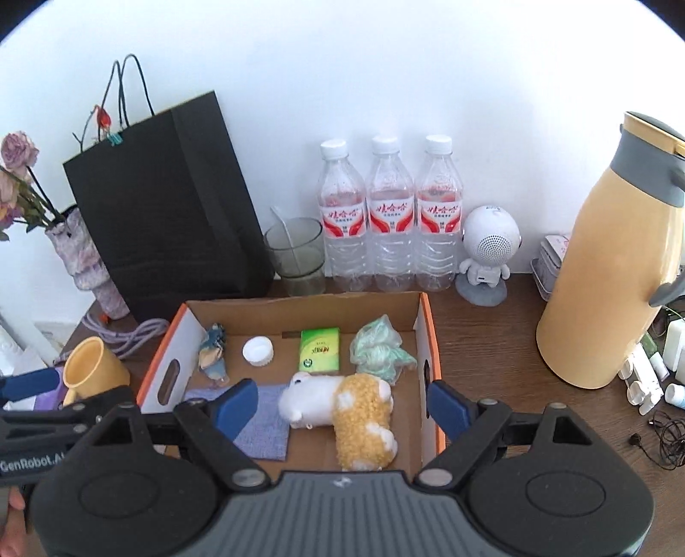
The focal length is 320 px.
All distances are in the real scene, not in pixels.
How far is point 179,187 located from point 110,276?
255 millimetres

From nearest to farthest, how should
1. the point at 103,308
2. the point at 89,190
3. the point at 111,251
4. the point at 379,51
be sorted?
the point at 379,51
the point at 89,190
the point at 111,251
the point at 103,308

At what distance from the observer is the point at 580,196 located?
364 millimetres

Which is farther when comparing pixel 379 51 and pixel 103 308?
pixel 103 308

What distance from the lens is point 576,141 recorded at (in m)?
0.307

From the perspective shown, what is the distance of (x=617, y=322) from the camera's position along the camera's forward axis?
240 millimetres

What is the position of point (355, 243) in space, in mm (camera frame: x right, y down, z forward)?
(16, -87, 423)

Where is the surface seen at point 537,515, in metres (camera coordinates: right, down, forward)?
(0.034, 0.037, 0.040)

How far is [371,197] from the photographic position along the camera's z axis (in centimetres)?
37.6

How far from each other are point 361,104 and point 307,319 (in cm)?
28.6

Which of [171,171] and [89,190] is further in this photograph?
[89,190]

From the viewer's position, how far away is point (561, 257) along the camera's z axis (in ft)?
1.218

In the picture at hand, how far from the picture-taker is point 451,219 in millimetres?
375

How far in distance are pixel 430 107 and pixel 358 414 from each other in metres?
0.360

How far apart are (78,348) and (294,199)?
1.391 feet

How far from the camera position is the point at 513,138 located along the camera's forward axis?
1.084 ft

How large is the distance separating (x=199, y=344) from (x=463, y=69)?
517 mm

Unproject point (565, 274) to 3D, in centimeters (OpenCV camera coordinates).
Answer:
(25.4, -3.9, 29.8)

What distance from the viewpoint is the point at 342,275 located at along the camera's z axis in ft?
1.532

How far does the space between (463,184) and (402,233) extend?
0.376 feet

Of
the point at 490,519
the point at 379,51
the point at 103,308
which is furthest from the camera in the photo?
the point at 103,308

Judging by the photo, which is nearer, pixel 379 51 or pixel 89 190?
pixel 379 51

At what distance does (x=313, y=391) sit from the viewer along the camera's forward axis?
1.037 ft
